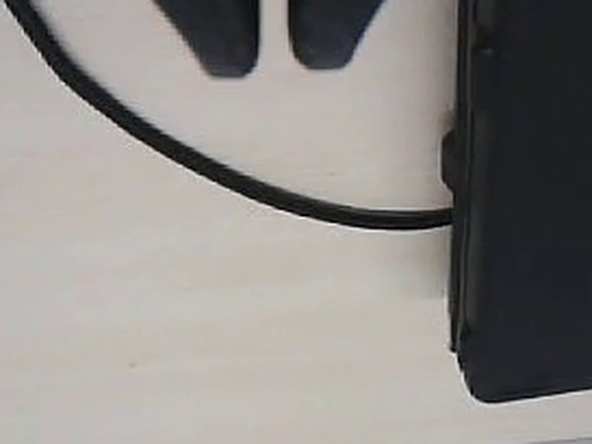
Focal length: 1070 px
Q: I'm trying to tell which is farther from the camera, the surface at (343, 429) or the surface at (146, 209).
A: the surface at (343, 429)
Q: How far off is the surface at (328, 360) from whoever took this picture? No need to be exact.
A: about 59 cm
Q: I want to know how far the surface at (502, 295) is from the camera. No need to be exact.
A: about 42 cm
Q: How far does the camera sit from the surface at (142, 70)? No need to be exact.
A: about 39 cm
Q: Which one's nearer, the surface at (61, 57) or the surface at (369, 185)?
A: the surface at (61, 57)
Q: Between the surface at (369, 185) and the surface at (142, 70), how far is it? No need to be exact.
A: about 12 cm
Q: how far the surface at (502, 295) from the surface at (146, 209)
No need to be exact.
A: about 15 cm
